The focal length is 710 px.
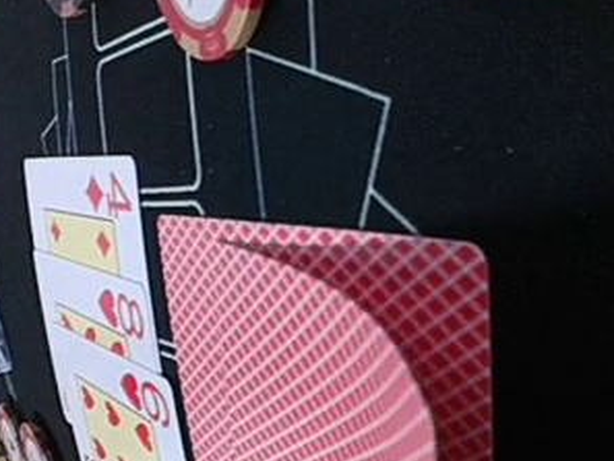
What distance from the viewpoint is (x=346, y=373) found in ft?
0.356

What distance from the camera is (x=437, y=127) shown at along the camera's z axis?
0.296 ft

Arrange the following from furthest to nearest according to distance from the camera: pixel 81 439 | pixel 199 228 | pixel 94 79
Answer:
pixel 81 439 > pixel 94 79 > pixel 199 228

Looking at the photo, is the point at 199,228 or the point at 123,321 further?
the point at 123,321

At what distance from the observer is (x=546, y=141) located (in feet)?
0.255

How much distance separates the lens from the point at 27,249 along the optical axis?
241 millimetres

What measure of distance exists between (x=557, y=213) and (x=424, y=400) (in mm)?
34

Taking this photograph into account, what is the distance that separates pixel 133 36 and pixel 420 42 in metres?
0.085

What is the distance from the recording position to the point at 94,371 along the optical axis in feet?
0.680

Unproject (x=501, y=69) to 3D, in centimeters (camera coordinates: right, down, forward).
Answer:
(2.3, -2.0, 8.1)

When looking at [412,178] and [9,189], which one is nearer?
[412,178]

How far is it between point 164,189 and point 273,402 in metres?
0.052

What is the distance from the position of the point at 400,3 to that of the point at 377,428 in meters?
0.062

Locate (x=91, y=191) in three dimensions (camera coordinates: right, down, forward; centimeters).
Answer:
(-5.7, -1.1, 18.3)

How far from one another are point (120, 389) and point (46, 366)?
0.242ft

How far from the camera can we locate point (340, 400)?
11.2 cm

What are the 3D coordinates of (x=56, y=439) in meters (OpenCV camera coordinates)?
(-0.102, 0.080, 0.263)

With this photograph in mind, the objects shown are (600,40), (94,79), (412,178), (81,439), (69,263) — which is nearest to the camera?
(600,40)

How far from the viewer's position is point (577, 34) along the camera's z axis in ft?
0.237

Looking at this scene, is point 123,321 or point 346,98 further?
point 123,321

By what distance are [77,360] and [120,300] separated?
0.171ft

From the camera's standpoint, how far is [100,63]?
0.169 m

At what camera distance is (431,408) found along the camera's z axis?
0.096 meters
